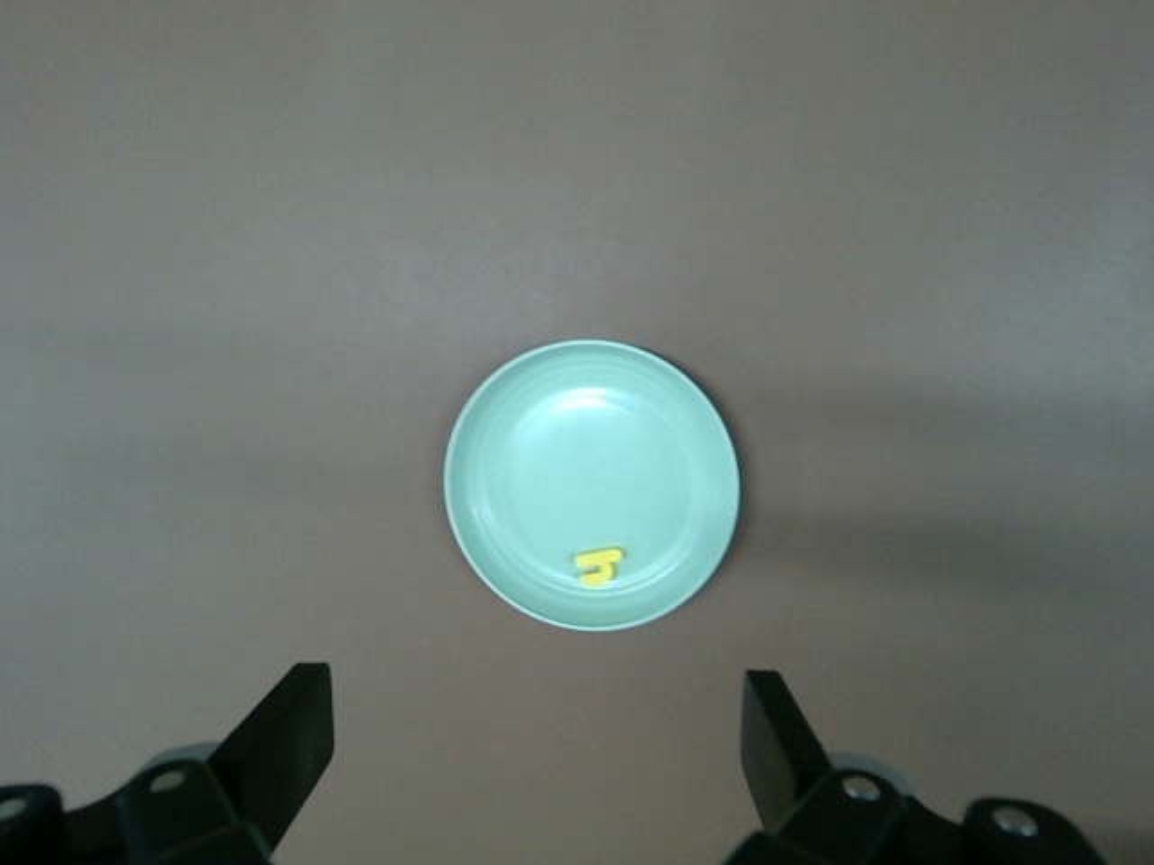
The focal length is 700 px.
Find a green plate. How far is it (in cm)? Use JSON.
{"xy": [590, 464], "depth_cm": 49.1}
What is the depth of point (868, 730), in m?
0.49
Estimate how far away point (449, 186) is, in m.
0.49
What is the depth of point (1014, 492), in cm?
45.2
